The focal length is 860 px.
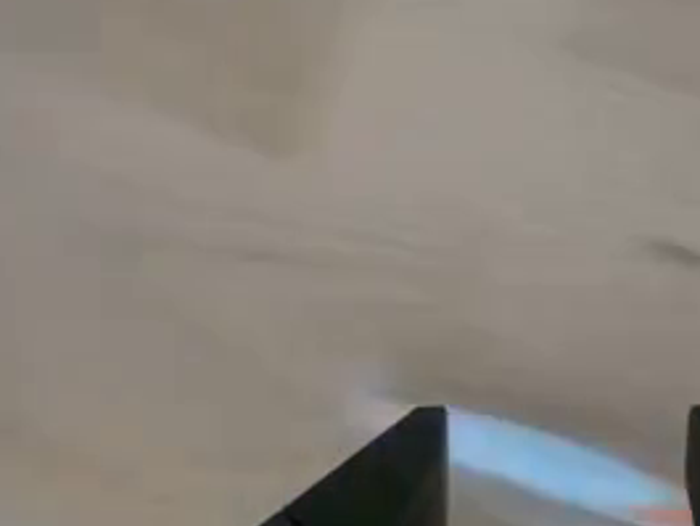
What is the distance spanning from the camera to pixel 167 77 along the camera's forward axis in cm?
22.6

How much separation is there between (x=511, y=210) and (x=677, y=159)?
0.131 ft

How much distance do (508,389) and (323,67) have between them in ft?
0.30

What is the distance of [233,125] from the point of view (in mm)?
220

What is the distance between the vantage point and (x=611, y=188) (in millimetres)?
191

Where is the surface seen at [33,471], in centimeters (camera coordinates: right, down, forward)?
(-7.7, 5.2, 22.5)

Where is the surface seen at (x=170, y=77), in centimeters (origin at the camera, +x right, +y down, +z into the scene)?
(-4.4, -4.6, 22.6)

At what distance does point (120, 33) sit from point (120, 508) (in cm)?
11.9

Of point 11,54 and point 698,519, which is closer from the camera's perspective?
point 698,519

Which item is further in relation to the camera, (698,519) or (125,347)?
(125,347)

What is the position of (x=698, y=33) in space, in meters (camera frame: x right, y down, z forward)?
(0.080, -0.053, 0.189)

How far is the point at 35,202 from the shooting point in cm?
23.3

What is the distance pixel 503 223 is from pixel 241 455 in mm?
84

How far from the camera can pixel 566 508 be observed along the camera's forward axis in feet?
0.61

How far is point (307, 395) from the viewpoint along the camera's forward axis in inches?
8.13

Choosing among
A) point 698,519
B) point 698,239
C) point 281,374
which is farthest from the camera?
point 281,374

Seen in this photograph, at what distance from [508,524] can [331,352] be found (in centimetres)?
5.8

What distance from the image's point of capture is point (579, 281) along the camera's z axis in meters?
0.19

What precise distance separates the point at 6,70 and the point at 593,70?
0.15 meters

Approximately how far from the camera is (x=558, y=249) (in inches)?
7.60

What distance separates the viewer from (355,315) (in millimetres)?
205

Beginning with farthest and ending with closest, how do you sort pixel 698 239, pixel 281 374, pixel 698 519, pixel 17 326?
pixel 17 326 → pixel 281 374 → pixel 698 239 → pixel 698 519

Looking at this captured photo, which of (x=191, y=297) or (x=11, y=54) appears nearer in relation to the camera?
(x=191, y=297)
